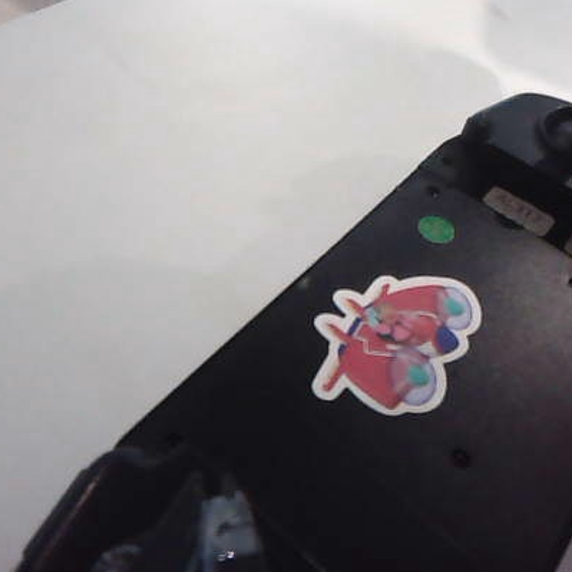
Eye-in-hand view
- gripper axis vs the red cartoon sticker seen at column 394, row 337: inside 2.1cm?
= no
- Distance of the black remote control seen at column 413, row 417 from the gripper fingertips? I need it in cm. Digits only.
= 6.6
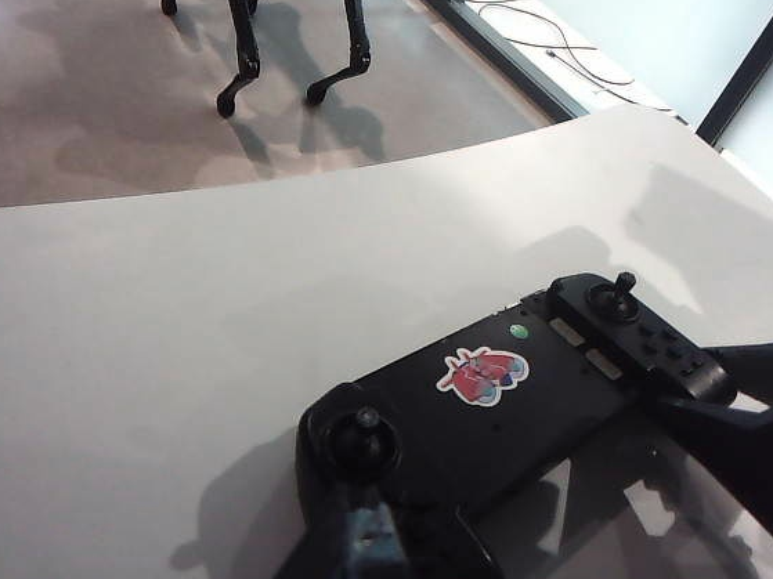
- Distance of the red cartoon sticker seen at column 483, row 372 from the gripper fingertips? I need it in cm. Digits only.
= 23.1
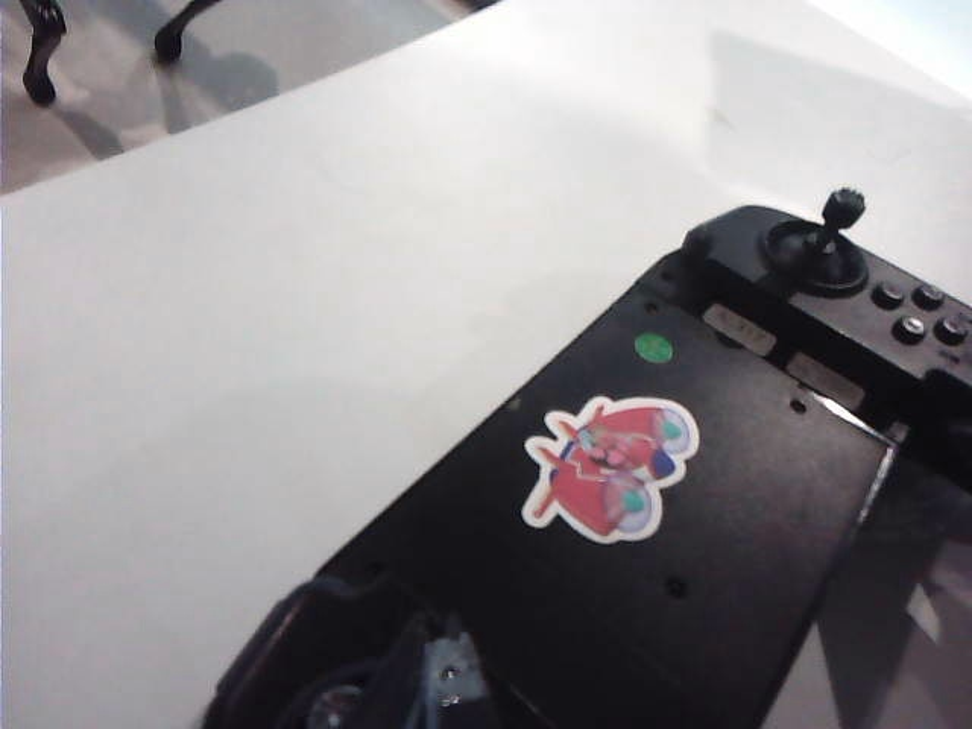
- Distance of the red cartoon sticker seen at column 618, row 451 from the gripper fingertips? I need it in cm. Digits only.
= 8.0
